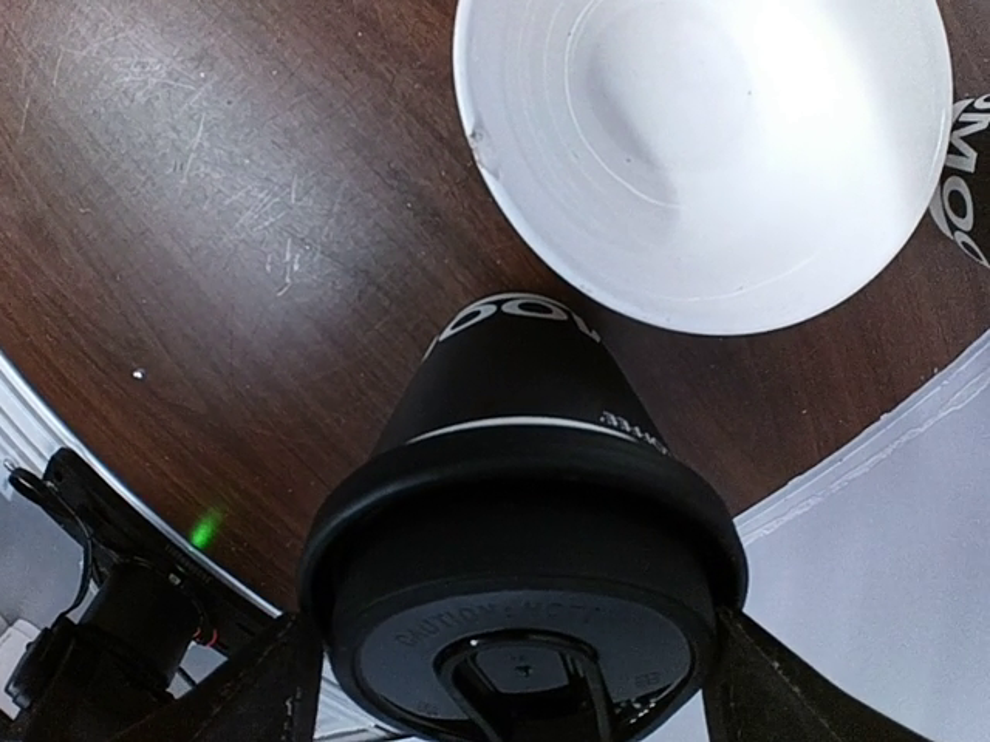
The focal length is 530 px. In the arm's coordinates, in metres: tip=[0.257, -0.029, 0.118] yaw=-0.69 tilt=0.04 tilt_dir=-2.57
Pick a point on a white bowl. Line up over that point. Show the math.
White bowl: at (716, 163)
Spot straight below the gripper: (511, 648)
Gap right in the image ~ 0.060 m
Gap up in the image ~ 0.082 m
Image right, in the arm's axes = (cos(yaw), sin(yaw)) = (cos(-0.69), sin(-0.69)) = (0.771, -0.637)
Image up, in the arm's axes = (-sin(yaw), cos(yaw)) = (0.637, 0.771)
Move = gap right * image right + gap up * image up = 0.060 * (0.771, -0.637) + 0.082 * (0.637, 0.771) = (0.098, 0.025) m
New position = tip + move = (0.257, -0.029) + (0.098, 0.025) = (0.355, -0.004) m
Distance to move = sqrt(0.098**2 + 0.025**2) = 0.101 m
Lined up already (within 0.02 m)? 0.101 >= 0.02, so no
